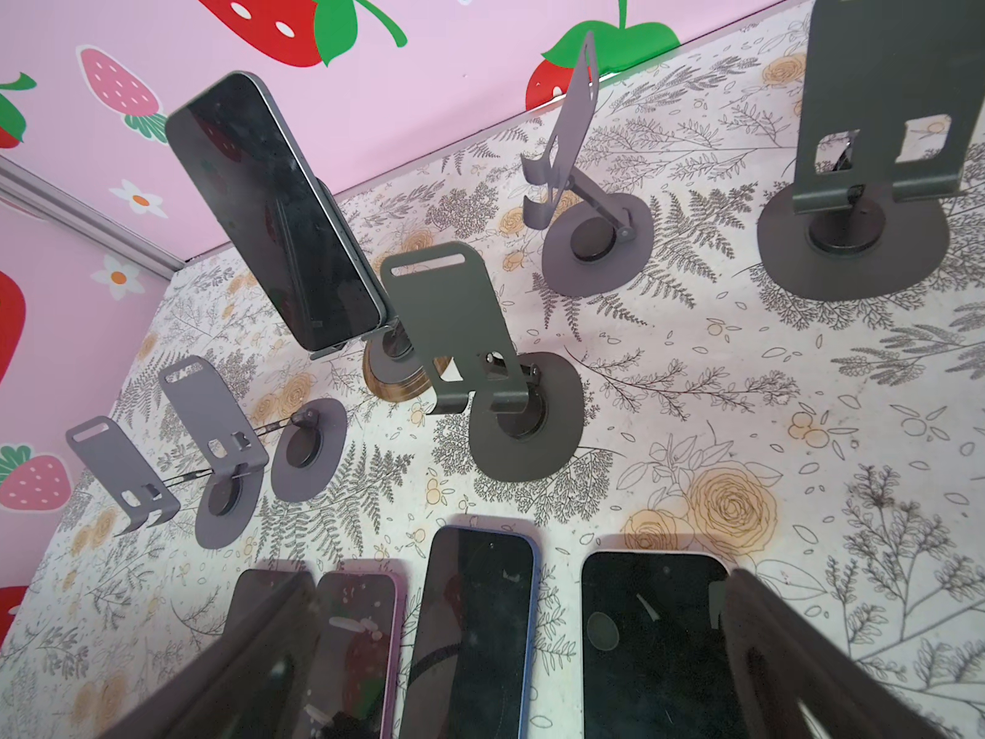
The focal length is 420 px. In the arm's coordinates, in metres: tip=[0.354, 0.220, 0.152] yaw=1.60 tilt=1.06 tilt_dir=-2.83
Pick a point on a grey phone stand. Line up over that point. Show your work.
Grey phone stand: at (854, 234)
Spot straight below the gripper: (637, 606)
Error right in the image ≈ 0.139 m
Error up in the image ≈ 0.161 m
Image right, in the arm's axes = (cos(yaw), sin(yaw)) = (cos(1.60), sin(1.60)) = (-0.029, 1.000)
Image up, in the arm's axes = (-sin(yaw), cos(yaw)) = (-1.000, -0.029)
Move = error right · image right + error up · image up = 0.139 · (-0.029, 1.000) + 0.161 · (-1.000, -0.029) = (-0.165, 0.134) m
Target = tip + move = (0.354, 0.220) + (-0.165, 0.134) = (0.189, 0.354) m
Distance to move = √((-0.165)² + 0.134²) = 0.213 m
Lined up before moving (within 0.02 m)? 0.213 ≥ 0.02, so no
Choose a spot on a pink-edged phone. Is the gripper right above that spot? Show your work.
Pink-edged phone: at (361, 601)
Spot straight below the gripper: (637, 606)
Error right in the image ≈ -0.170 m
Error up in the image ≈ 0.005 m
Image right, in the arm's axes = (cos(yaw), sin(yaw)) = (cos(1.60), sin(1.60)) = (-0.029, 1.000)
Image up, in the arm's axes = (-sin(yaw), cos(yaw)) = (-1.000, -0.029)
Move = error right · image right + error up · image up = -0.170 · (-0.029, 1.000) + 0.005 · (-1.000, -0.029) = (0.000, -0.170) m
Target = tip + move = (0.354, 0.220) + (0.000, -0.170) = (0.354, 0.050) m
Distance to move = √(0.000² + (-0.170)²) = 0.170 m
Lined up (within 0.02 m)? 0.170 ≥ 0.02, so no
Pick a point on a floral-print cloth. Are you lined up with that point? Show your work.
Floral-print cloth: at (878, 448)
Spot straight below the gripper: (637, 606)
Error right in the image ≈ 0.115 m
Error up in the image ≈ 0.058 m
Image right, in the arm's axes = (cos(yaw), sin(yaw)) = (cos(1.60), sin(1.60)) = (-0.029, 1.000)
Image up, in the arm's axes = (-sin(yaw), cos(yaw)) = (-1.000, -0.029)
Move = error right · image right + error up · image up = 0.115 · (-0.029, 1.000) + 0.058 · (-1.000, -0.029) = (-0.061, 0.113) m
Target = tip + move = (0.354, 0.220) + (-0.061, 0.113) = (0.293, 0.333) m
Distance to move = √((-0.061)² + 0.113²) = 0.128 m
Lined up (within 0.02 m)? 0.128 ≥ 0.02, so no
